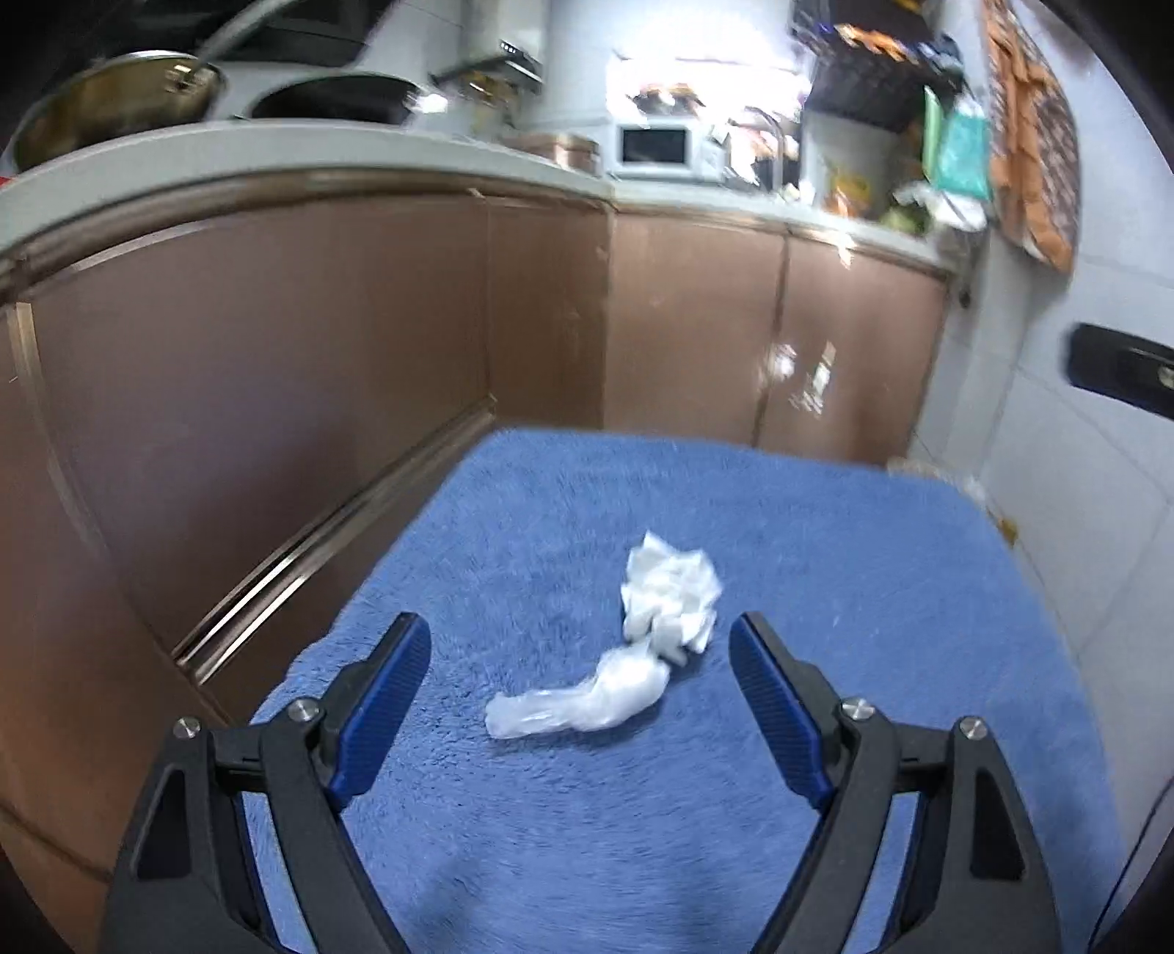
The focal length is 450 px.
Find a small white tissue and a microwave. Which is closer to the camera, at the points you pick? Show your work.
Small white tissue: pixel (670, 591), depth ~ 23.2 cm
Microwave: pixel (658, 147), depth ~ 125.7 cm
Depths: 23.2 < 125.7
Closer to the camera: small white tissue
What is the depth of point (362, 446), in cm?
44.0
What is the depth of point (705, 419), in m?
1.216
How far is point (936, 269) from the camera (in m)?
0.757
